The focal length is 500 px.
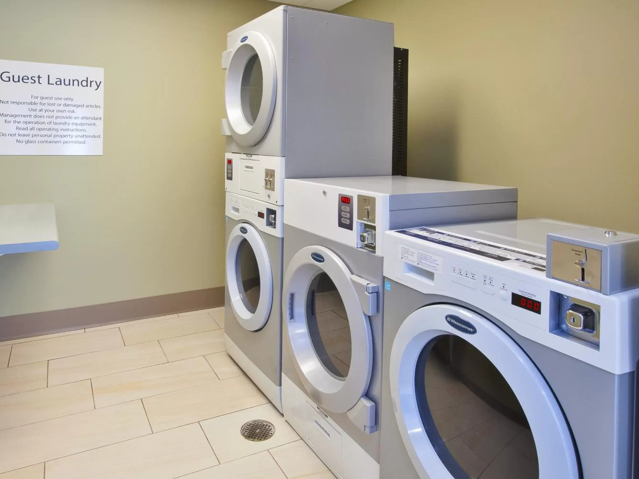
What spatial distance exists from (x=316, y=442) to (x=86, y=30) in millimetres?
2784

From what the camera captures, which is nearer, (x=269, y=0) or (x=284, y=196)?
(x=284, y=196)

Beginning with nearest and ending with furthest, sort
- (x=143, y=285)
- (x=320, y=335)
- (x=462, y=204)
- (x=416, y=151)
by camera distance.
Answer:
(x=462, y=204)
(x=320, y=335)
(x=416, y=151)
(x=143, y=285)

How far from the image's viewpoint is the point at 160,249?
353cm

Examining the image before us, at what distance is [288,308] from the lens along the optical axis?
2.07 m

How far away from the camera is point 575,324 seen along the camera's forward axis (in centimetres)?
94

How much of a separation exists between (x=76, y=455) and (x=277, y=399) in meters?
0.84

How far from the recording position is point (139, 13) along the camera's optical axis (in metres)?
3.26

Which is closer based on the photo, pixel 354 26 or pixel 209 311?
pixel 354 26

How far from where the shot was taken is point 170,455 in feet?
6.58

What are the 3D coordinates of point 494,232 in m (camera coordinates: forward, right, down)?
(1.44, 0.50, -0.02)

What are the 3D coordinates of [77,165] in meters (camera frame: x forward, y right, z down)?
(3.20, -1.54, -0.47)

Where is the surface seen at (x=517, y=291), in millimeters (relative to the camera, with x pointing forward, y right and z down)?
(1043, 409, 108)

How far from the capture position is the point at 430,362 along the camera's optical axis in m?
1.36

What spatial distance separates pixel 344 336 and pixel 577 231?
0.96 metres

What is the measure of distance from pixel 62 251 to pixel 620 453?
3.20 meters

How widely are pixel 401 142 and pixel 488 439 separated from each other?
5.66ft

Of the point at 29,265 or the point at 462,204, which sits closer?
the point at 462,204

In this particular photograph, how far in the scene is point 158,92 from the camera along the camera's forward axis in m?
3.38

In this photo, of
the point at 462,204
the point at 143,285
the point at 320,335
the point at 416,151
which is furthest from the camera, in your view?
the point at 143,285

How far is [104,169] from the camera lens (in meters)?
3.28

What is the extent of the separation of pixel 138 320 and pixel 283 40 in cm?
227

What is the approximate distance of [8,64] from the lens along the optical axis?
9.63 ft
